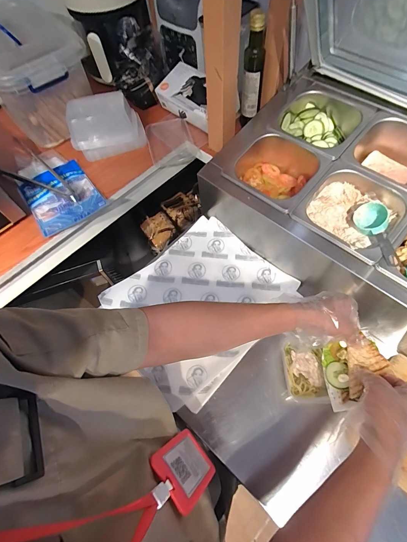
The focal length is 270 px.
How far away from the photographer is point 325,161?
21.57 inches

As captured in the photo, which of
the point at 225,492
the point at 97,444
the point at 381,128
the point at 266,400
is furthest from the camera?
the point at 225,492

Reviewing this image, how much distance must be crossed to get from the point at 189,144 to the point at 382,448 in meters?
0.762

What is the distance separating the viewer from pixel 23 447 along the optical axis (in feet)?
0.613

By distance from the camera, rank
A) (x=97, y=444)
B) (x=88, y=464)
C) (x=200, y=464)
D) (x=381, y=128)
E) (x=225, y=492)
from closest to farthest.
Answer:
(x=88, y=464) < (x=97, y=444) < (x=200, y=464) < (x=381, y=128) < (x=225, y=492)

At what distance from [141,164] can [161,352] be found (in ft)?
1.809

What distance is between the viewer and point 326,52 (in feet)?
1.951

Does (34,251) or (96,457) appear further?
(34,251)

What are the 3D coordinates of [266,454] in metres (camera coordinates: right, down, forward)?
(0.134, 0.392, 0.558)

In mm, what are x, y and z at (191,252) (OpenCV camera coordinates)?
(-29, -45, 664)

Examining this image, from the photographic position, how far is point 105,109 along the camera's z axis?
696 millimetres

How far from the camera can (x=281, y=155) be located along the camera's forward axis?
2.147ft

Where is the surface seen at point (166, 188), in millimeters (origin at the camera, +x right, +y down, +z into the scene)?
(-143, -319, 1060)

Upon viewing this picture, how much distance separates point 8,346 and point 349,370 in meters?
0.472

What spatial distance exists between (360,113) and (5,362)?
29.24 inches

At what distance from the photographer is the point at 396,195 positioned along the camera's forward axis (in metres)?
0.496

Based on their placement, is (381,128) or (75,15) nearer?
(381,128)

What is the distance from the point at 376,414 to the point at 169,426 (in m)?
0.274

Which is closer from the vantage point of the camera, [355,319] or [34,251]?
[355,319]

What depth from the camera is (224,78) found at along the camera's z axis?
22.74 inches

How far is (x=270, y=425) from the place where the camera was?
48.1cm

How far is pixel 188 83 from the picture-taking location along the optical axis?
0.752m

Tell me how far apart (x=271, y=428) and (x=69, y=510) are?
1.241ft
